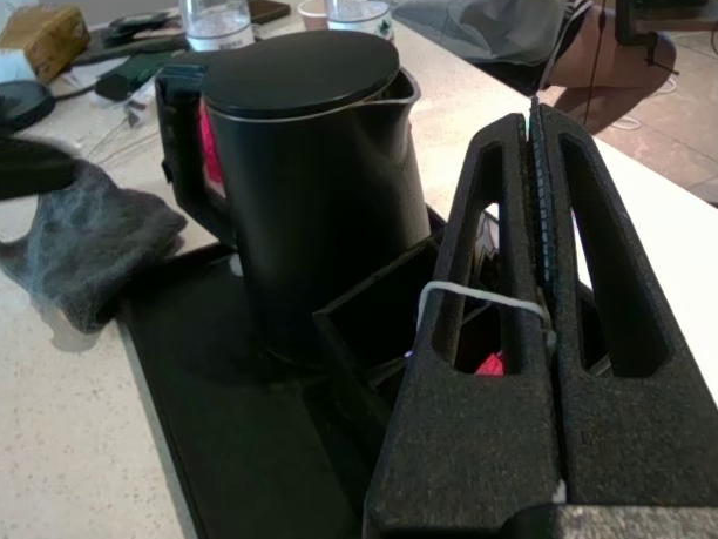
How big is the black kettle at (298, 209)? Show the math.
Real span ≈ 20.8 cm
Edges: (282, 36), (313, 360)
Apparent span = √((313 - 282)² + (360 - 36)²) = 325 px
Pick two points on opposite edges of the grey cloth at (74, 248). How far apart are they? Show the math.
Real span ≈ 11.1 cm
Edges: (34, 295), (126, 190)
Apparent span = √((126 - 34)² + (295 - 190)²) = 140 px
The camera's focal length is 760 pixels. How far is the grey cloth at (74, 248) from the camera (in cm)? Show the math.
Depth = focal length × real span / apparent span = 760 × 11.1 / 140 = 60.3 cm
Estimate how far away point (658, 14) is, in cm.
120.1
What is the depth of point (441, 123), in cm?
79.2
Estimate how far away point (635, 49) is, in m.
1.477
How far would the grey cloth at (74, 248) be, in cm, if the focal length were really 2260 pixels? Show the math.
Depth = focal length × real span / apparent span = 2260 × 11.1 / 140 = 179.2 cm
